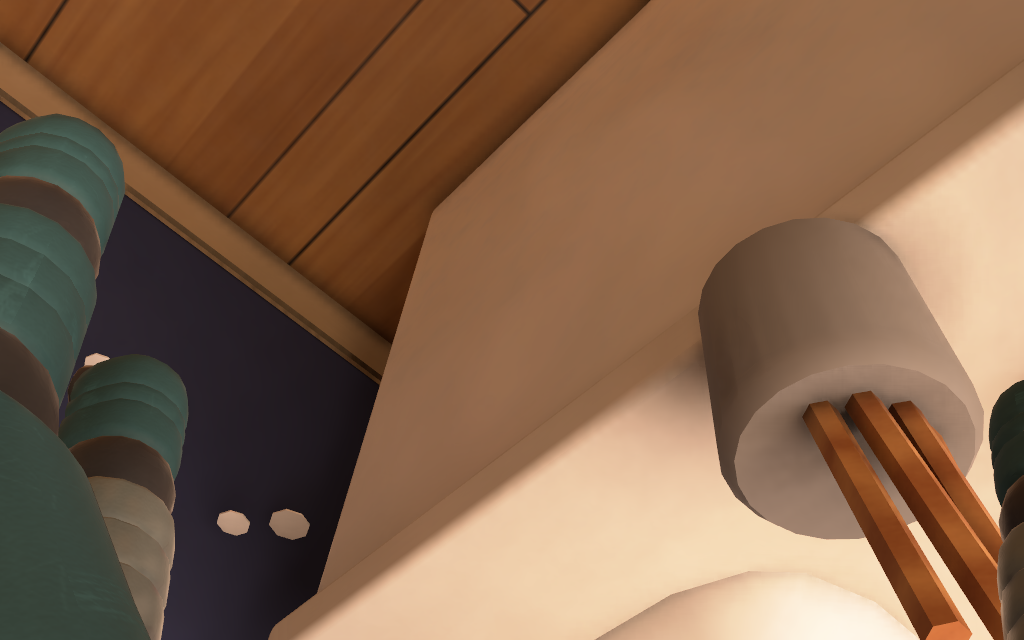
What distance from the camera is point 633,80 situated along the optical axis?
1.10m

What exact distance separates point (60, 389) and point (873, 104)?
0.64 m

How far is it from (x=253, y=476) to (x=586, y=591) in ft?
1.66

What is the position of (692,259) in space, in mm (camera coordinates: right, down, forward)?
(134, -45, 701)

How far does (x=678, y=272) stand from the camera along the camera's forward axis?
27.74 inches

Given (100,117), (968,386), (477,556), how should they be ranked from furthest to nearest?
(100,117)
(477,556)
(968,386)

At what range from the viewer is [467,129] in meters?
1.40

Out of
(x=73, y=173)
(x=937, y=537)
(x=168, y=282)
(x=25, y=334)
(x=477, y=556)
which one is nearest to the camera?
(x=25, y=334)

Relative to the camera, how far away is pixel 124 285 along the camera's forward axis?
1.11 m

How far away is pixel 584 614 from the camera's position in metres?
0.72

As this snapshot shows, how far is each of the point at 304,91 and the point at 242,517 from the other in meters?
0.70

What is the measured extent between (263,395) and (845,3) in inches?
30.63

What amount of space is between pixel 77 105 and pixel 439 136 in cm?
54.3

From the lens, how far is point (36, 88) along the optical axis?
1.37 meters

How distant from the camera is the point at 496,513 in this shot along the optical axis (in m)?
0.67

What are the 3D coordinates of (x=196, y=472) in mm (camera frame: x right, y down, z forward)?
(-338, 163, 1016)

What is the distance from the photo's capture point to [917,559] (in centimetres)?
33.4

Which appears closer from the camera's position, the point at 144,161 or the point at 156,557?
the point at 156,557

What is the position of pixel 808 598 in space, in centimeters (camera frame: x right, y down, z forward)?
(21.1, 19.8, 67.4)

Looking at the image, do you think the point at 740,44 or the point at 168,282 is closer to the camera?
the point at 740,44

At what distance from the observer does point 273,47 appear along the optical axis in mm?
1354

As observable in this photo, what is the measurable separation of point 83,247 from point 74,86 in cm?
147.8

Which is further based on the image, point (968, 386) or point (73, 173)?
point (968, 386)
